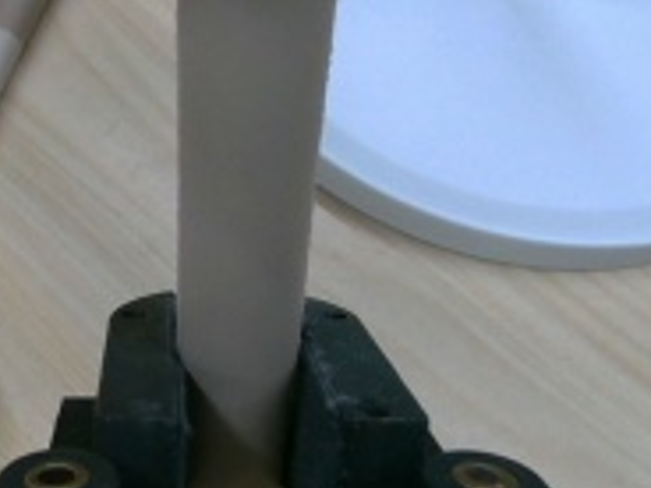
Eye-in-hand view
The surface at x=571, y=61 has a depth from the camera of 25.5 centimetres.
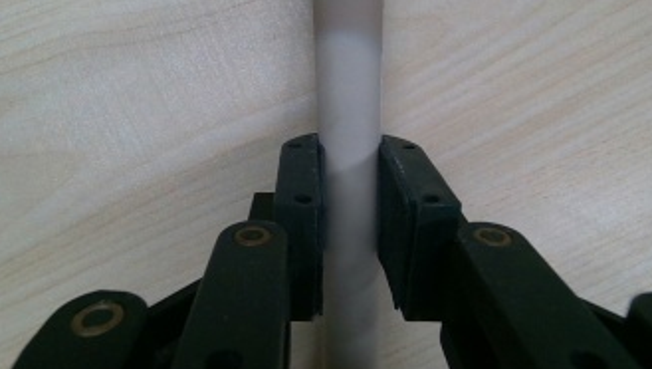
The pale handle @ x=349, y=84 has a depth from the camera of 8.8 centimetres.
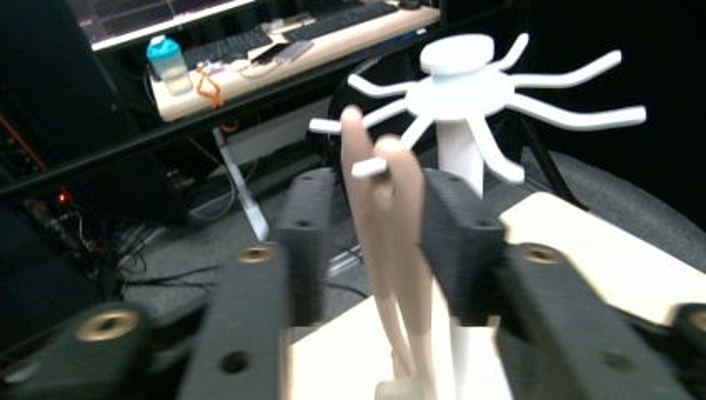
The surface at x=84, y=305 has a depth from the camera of 132.8 centimetres.
